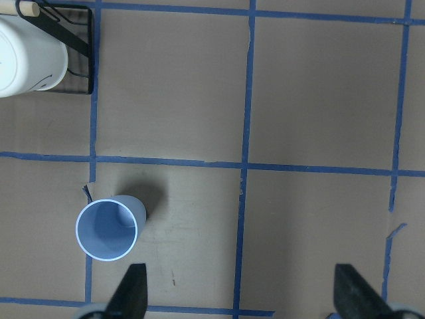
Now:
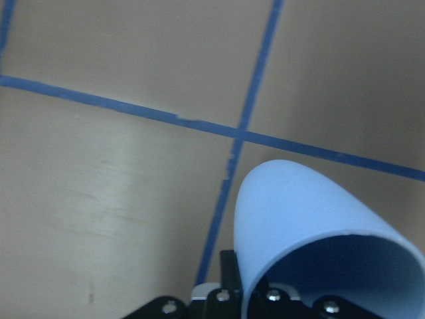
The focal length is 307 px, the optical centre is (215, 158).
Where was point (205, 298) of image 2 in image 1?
on the gripper
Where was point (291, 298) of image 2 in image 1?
on the gripper
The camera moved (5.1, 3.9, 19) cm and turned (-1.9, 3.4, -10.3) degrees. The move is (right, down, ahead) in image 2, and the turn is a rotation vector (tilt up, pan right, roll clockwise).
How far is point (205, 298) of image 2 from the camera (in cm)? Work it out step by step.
Match in image 1: it moves with the camera, so can't triangulate
Depth by eye ~ 11.9 cm
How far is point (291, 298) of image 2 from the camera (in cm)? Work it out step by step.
Match in image 1: it moves with the camera, so can't triangulate
Depth by eye ~ 11.9 cm
